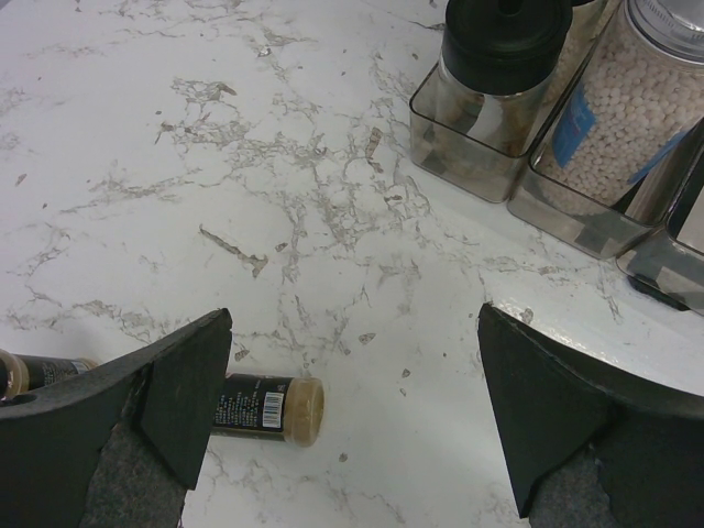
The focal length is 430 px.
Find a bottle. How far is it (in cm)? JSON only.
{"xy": [267, 407], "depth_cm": 24.1}
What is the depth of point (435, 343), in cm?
27.8
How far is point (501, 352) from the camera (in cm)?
12.6
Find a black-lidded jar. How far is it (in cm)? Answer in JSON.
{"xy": [502, 44], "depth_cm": 20.7}
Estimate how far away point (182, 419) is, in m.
0.108
